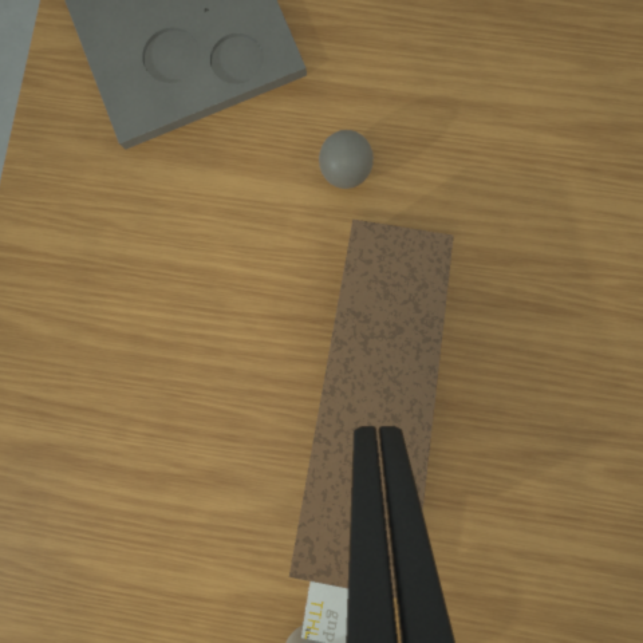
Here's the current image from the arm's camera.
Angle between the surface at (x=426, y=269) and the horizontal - 9 deg
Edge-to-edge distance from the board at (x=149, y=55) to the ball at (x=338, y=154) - 7.6 cm
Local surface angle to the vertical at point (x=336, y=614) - 90 deg
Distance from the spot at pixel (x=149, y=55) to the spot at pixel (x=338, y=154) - 21.0 cm
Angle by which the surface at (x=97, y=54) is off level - 0 deg
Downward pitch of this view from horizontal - 84 deg
